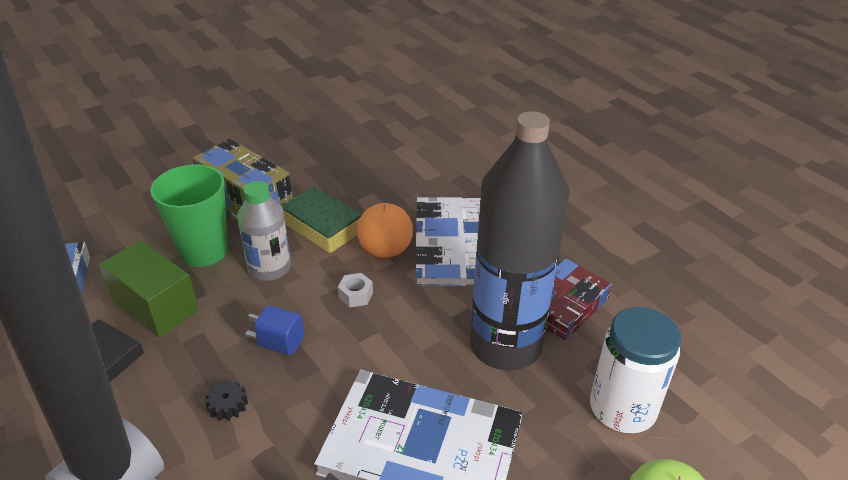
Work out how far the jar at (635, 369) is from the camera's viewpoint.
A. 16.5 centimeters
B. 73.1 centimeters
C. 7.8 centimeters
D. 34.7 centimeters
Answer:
B
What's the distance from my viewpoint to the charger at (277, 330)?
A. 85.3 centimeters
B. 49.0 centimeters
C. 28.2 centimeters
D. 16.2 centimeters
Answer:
A
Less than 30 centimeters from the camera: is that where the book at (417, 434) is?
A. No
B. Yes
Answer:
A
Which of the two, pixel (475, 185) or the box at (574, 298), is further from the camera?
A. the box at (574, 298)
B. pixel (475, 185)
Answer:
B
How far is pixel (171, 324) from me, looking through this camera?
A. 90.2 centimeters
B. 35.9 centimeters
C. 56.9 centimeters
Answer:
A
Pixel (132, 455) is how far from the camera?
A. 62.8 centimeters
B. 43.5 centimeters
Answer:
A
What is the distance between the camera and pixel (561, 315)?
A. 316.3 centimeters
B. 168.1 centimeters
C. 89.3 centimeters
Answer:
C
